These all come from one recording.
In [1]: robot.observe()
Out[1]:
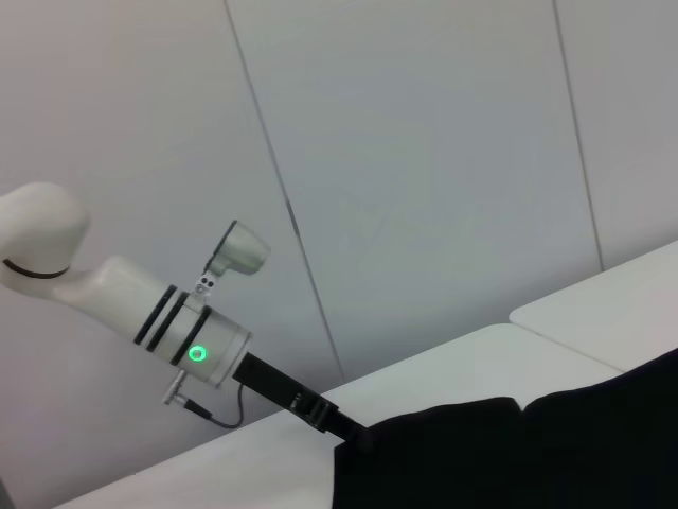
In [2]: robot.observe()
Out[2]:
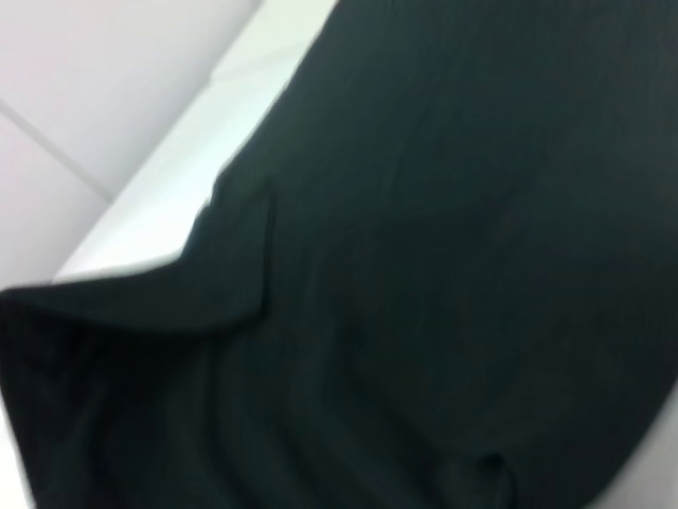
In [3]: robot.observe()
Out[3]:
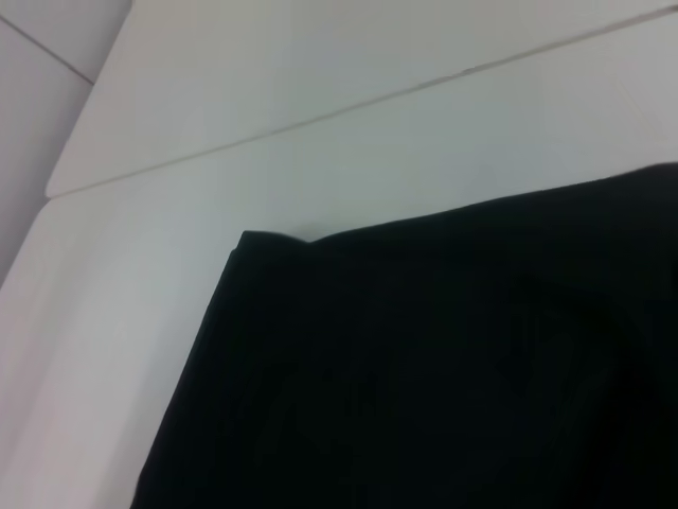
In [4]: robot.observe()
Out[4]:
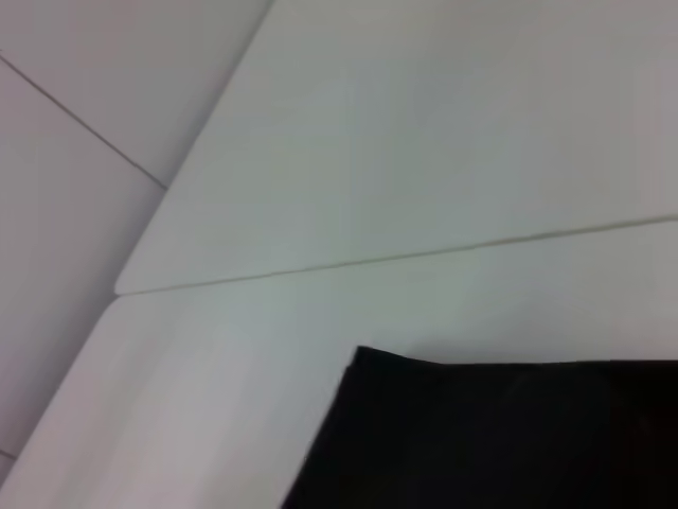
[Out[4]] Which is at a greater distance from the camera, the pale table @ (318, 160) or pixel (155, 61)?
pixel (155, 61)

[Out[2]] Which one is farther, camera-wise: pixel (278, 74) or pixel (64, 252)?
pixel (64, 252)

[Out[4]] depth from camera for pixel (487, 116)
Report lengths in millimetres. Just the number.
504

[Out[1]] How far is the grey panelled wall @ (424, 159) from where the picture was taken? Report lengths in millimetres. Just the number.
799

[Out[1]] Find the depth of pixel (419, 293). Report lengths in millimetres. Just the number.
838

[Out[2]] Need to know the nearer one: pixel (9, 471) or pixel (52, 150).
pixel (9, 471)

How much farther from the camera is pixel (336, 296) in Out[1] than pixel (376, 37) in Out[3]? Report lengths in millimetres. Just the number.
364

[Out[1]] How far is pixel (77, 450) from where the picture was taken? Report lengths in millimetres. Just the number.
758

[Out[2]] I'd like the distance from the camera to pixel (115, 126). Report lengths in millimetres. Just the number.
950

